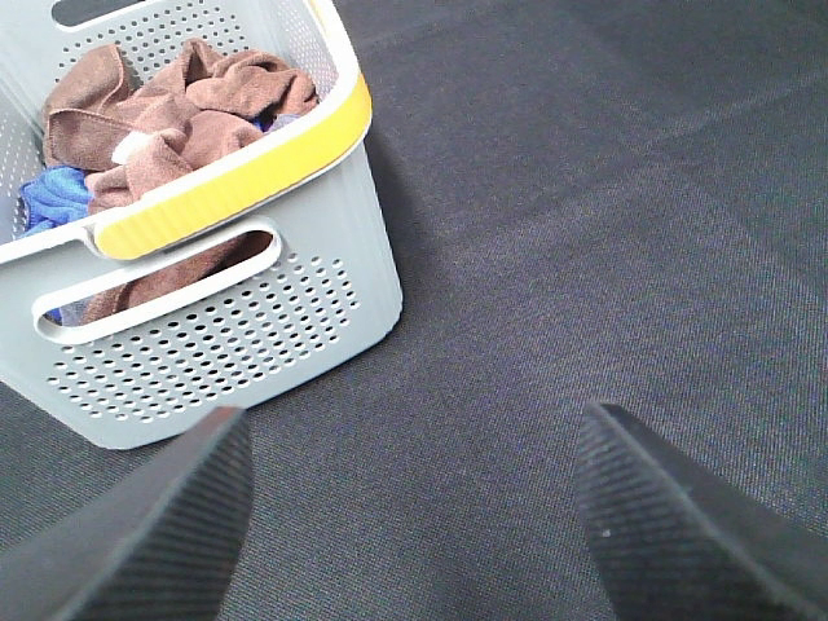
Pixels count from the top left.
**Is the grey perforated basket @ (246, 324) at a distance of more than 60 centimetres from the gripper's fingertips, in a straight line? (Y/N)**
N

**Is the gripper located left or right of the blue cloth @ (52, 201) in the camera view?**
Right

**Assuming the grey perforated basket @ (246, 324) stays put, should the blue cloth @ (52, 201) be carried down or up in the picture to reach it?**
Down

